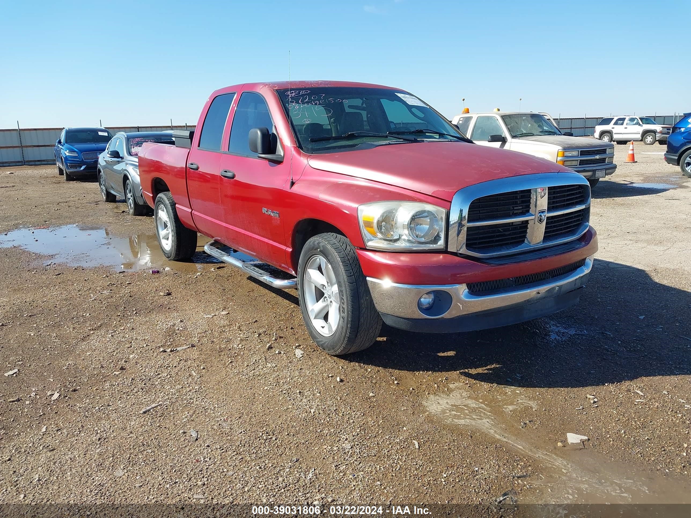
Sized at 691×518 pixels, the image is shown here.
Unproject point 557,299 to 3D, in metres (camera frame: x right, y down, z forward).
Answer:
(1.44, 0.27, 3.76)

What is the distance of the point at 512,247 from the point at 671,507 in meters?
1.65

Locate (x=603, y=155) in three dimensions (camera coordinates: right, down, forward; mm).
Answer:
(5660, -2272, 12133)

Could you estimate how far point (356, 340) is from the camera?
3.73 m

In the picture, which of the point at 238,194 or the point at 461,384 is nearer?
the point at 461,384

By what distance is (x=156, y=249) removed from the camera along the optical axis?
796 cm

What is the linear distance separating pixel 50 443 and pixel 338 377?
178cm

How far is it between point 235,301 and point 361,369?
201cm

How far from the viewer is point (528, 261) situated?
3533 mm

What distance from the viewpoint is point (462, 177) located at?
11.4 feet

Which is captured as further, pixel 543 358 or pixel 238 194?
pixel 238 194

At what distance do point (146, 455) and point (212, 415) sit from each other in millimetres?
487

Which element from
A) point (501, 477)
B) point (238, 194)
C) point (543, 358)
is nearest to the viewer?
point (501, 477)

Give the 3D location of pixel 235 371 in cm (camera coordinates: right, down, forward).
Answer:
(-79, 81, 396)

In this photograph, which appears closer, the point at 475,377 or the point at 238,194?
the point at 475,377

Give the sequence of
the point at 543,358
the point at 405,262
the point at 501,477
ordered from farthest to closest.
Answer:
the point at 543,358, the point at 405,262, the point at 501,477

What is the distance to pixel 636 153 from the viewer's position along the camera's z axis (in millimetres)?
25125

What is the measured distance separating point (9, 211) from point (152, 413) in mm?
11121

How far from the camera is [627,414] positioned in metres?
3.28

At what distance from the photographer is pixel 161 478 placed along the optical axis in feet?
9.11

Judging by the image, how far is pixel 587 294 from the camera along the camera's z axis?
542 centimetres

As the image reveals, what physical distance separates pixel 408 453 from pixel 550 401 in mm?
1086

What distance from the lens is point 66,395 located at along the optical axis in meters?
3.66
